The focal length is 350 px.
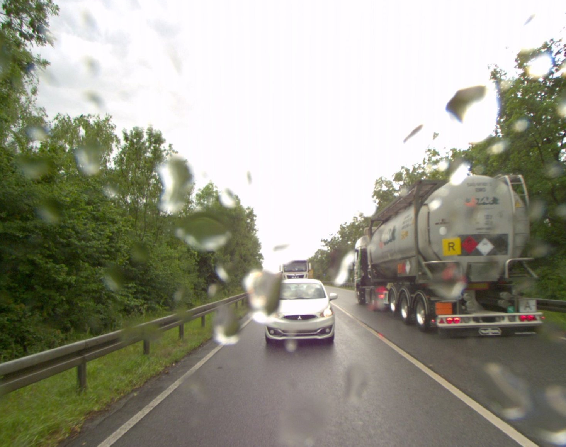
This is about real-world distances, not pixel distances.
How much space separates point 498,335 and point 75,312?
1054 cm

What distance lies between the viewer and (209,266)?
25.6 metres

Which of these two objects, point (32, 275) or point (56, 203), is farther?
point (56, 203)

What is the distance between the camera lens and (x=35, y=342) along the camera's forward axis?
26.6 ft

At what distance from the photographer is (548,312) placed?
6.49 meters

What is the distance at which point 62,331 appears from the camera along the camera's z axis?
1011 cm

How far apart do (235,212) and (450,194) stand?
95.4ft

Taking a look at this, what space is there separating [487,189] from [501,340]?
9.78 feet

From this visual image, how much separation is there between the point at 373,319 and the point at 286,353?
5972 millimetres

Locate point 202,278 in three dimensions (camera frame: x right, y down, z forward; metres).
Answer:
(-5.73, 4.02, 25.30)

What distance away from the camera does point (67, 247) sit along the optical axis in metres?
10.1

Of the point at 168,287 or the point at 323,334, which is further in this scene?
the point at 168,287

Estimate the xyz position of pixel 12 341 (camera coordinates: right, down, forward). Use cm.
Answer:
(-596, 264, 773)

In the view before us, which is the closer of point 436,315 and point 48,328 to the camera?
point 436,315

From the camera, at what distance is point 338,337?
895 cm

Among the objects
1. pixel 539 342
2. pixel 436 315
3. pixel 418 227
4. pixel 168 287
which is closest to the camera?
pixel 539 342

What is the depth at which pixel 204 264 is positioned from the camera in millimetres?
25269

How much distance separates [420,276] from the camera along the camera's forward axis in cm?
862

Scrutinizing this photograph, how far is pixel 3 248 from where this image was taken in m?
8.97

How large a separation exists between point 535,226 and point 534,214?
23 centimetres

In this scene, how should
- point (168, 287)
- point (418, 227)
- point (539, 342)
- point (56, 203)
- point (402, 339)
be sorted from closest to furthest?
point (539, 342), point (402, 339), point (418, 227), point (56, 203), point (168, 287)

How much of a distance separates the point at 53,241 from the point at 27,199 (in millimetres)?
1453

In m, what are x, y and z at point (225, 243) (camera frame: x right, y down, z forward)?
(-5.40, 2.09, 33.92)
